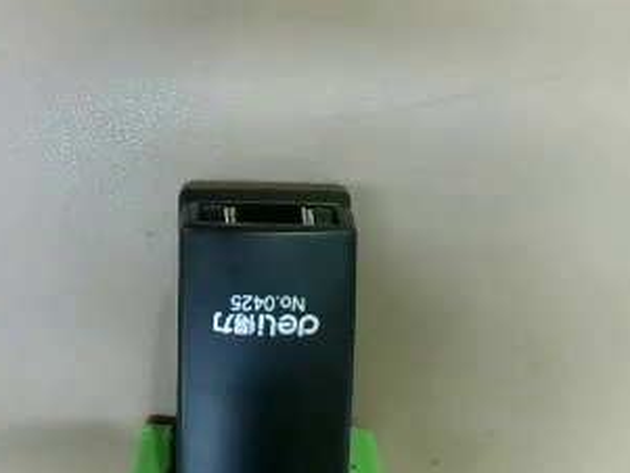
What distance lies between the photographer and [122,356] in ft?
0.497

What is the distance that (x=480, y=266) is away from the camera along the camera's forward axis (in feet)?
0.505

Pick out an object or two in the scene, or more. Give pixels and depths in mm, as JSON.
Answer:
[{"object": "black stapler", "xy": [260, 417], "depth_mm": 107}]

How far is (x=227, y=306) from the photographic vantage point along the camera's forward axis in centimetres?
10.6

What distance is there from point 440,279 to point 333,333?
2.00 inches

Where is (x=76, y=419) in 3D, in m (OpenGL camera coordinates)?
(-0.051, -0.040, -0.154)

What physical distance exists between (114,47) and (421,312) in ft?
0.266

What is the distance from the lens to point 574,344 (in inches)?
6.29

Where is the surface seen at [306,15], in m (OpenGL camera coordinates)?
(-0.001, 0.042, -0.139)

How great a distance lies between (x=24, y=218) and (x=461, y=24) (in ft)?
0.311

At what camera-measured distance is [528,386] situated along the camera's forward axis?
0.161 metres

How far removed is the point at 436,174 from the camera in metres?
0.149

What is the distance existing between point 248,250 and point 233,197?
15 millimetres

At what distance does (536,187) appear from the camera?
15.1 cm

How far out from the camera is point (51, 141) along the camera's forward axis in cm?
14.0
